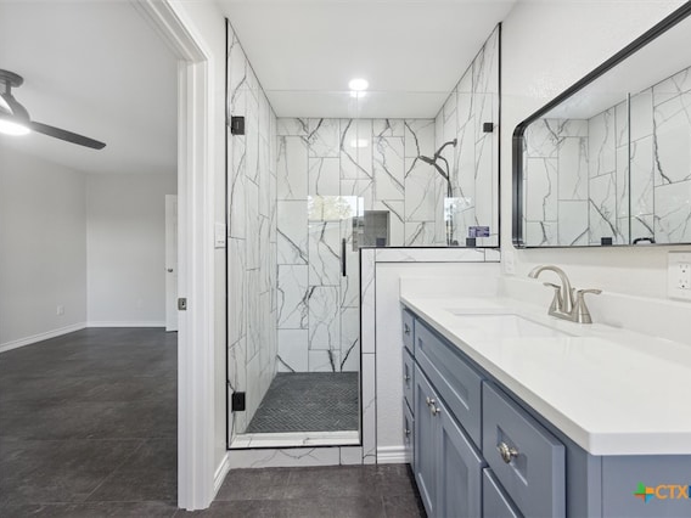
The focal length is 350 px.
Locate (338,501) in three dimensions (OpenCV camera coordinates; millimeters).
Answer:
(-31, 1105, 1585)

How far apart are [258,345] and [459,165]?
6.43ft

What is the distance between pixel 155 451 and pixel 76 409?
1059 millimetres

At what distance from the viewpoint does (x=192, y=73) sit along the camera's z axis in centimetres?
155

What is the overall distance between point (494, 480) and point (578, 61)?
1480 millimetres

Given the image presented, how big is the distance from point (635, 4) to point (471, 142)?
1.27 metres

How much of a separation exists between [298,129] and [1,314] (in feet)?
13.3

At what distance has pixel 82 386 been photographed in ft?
9.98

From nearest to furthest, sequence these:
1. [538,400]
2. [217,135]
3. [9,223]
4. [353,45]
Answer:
[538,400] → [217,135] → [353,45] → [9,223]

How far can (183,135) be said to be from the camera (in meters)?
1.55

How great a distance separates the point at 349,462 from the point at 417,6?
239 cm

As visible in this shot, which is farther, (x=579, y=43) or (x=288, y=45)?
(x=288, y=45)

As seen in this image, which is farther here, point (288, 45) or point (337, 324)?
point (337, 324)

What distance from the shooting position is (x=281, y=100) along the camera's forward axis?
277 cm

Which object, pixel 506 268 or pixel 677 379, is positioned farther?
pixel 506 268

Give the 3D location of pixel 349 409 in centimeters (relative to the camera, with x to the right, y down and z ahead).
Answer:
(3, 100, 233)

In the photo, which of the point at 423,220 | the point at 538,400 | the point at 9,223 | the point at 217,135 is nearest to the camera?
the point at 538,400

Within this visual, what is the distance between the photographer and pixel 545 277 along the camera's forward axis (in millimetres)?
1560

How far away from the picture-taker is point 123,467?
1867 millimetres

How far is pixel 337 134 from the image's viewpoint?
298 centimetres

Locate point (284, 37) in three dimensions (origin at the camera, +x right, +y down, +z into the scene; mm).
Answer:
(-359, -1298, 2038)

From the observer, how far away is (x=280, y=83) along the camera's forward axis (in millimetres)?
2599

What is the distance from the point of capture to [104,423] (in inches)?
92.6
